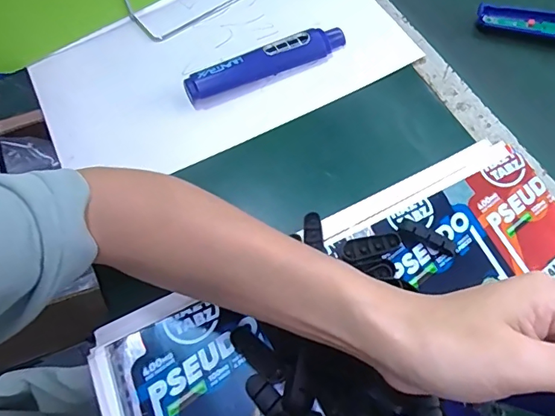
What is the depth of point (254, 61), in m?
0.468
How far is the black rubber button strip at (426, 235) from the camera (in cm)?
38.1
